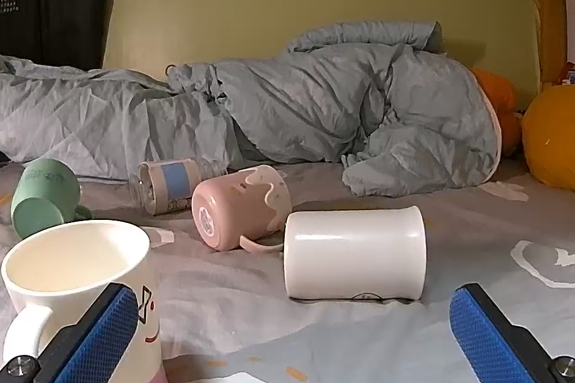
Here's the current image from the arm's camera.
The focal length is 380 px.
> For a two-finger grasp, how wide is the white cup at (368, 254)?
roughly 7 centimetres
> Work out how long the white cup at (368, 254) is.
roughly 11 centimetres
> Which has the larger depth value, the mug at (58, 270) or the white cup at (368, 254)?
the white cup
